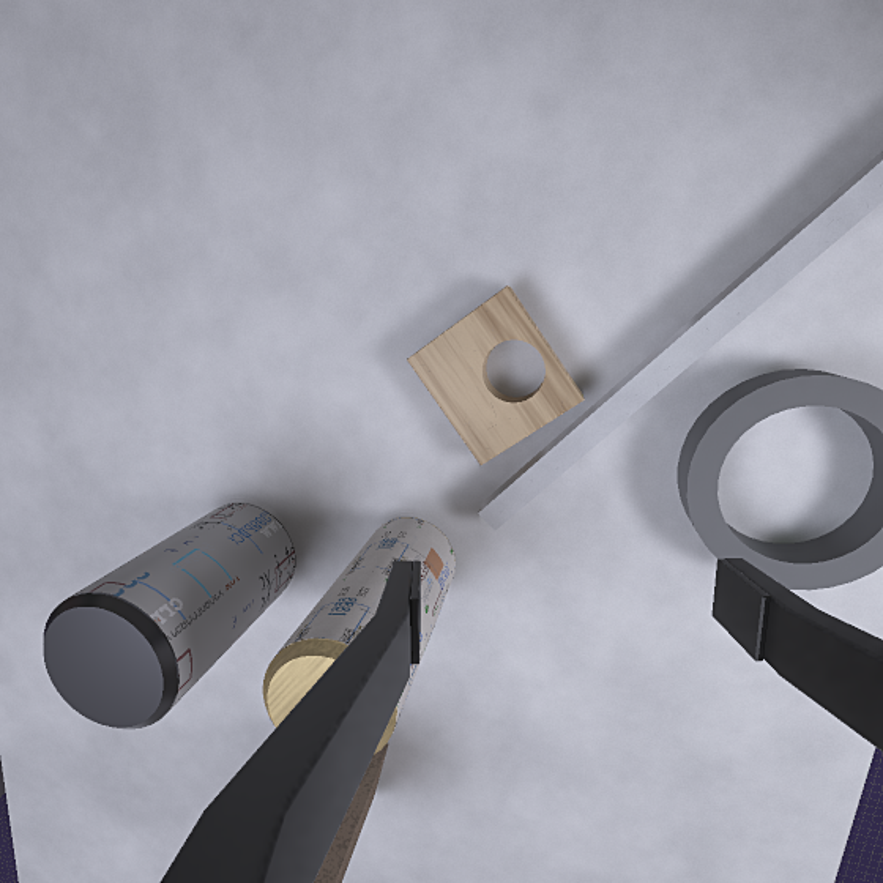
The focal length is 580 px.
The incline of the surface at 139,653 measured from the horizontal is 0 deg.
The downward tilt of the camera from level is 72 deg.
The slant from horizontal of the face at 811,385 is 0 deg.
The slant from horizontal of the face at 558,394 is 0 deg.
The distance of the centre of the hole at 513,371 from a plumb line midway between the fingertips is 5 cm.
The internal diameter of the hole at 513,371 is 3 cm.
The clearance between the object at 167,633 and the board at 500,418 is 13 cm.
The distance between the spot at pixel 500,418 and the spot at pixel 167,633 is 18 cm.
